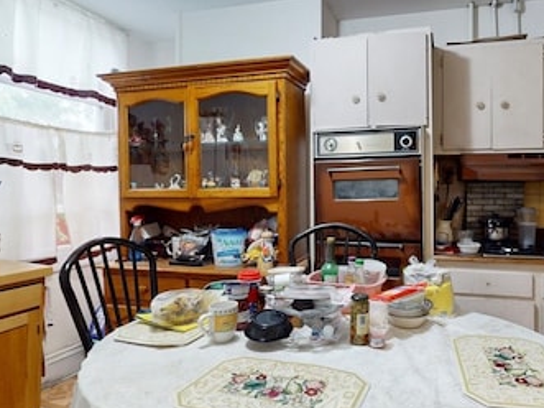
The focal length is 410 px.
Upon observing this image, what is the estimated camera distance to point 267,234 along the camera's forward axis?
7.74 feet

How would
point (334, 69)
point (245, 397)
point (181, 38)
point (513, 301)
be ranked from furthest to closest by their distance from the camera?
point (181, 38)
point (334, 69)
point (513, 301)
point (245, 397)

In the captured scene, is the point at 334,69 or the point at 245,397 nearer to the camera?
the point at 245,397

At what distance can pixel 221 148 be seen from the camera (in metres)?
2.58

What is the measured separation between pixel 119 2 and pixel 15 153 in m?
1.14

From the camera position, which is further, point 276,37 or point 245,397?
point 276,37

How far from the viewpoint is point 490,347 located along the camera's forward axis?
0.99 metres

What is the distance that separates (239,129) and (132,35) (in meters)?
1.50

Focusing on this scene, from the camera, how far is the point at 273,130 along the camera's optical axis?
232 cm

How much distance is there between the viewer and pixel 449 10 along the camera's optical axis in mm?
2532

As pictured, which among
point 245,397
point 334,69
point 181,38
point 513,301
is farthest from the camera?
point 181,38

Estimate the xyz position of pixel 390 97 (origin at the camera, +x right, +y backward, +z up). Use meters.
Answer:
(0.67, -2.15, 0.59)

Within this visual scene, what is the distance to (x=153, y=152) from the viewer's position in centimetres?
275

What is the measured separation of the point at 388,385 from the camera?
33.6 inches

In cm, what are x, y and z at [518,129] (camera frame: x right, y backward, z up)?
(141, -210, 43)

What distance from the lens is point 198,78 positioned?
251 cm

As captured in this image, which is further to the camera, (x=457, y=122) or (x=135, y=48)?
(x=135, y=48)

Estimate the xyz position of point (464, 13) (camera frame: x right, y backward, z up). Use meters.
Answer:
(1.29, -2.49, 1.27)

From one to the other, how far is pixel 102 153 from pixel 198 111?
37.4 inches

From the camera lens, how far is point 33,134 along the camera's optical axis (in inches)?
107

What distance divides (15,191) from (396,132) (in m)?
2.20

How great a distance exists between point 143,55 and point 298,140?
1.72 metres

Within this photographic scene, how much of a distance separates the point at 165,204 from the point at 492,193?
2077mm
